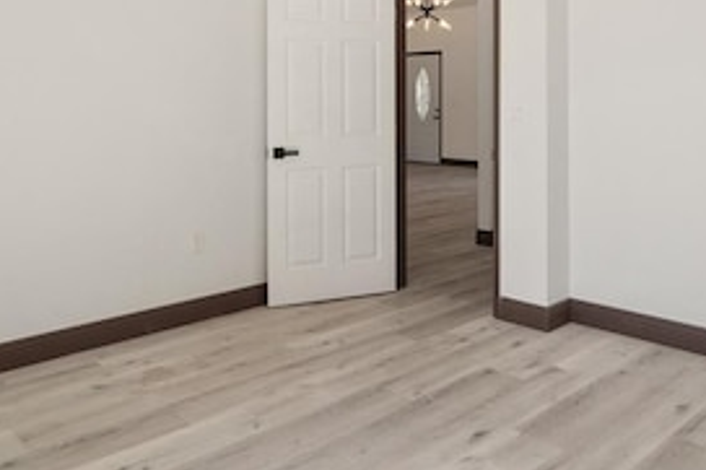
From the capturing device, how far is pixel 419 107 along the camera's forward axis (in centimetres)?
1289

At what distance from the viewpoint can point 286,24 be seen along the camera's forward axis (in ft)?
14.2

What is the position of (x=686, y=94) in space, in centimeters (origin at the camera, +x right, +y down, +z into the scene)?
(174, -73, 335)

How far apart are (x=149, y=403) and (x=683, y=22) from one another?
3.13m

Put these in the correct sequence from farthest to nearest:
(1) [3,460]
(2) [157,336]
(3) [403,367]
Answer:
(2) [157,336], (3) [403,367], (1) [3,460]

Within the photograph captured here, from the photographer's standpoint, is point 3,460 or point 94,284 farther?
point 94,284

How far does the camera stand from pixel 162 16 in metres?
3.98

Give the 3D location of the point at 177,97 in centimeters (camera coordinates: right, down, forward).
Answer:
(-100, -83, 413)

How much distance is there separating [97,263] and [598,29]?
303cm

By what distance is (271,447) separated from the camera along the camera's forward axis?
112 inches

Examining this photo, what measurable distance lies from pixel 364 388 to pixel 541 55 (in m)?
2.00

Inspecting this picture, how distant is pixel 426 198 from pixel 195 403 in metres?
5.89

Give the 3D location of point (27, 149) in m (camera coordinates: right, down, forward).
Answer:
(-1.60, -0.46, 3.65)

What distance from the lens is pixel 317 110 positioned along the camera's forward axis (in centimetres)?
451

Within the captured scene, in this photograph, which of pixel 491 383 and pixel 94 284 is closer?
pixel 491 383

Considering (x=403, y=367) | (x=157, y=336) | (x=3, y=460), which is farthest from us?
(x=157, y=336)

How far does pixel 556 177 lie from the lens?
12.8ft

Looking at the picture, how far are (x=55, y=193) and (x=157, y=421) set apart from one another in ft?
4.54

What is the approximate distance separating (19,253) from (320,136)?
1.80 m

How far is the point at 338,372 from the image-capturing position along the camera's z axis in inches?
138

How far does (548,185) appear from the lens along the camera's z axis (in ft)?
12.6

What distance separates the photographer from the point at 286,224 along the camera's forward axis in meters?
4.54
